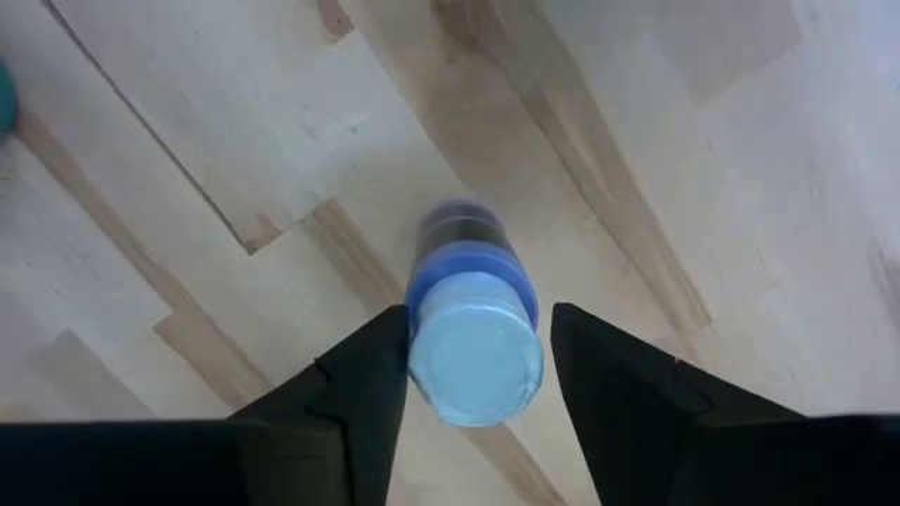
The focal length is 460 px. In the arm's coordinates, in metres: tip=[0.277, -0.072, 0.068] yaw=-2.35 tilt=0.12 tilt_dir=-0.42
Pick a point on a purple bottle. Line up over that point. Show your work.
Purple bottle: at (471, 331)
Spot straight below the gripper: (492, 327)
Offset right in the image ≈ -0.005 m
Offset up in the image ≈ 0.008 m
Image right, in the arm's axes = (cos(yaw), sin(yaw)) = (cos(-2.35), sin(-2.35)) = (-0.703, -0.711)
Image up, in the arm's axes = (-sin(yaw), cos(yaw)) = (0.711, -0.703)
Move = offset right * image right + offset up * image up = -0.005 * (-0.703, -0.711) + 0.008 * (0.711, -0.703) = (0.009, -0.002) m
New position = tip + move = (0.277, -0.072) + (0.009, -0.002) = (0.286, -0.074) m
Distance to move = sqrt(0.009^2 + (-0.002)^2) = 0.009 m
Lined up before moving (within 0.02 m)? 0.009 < 0.02, so yes
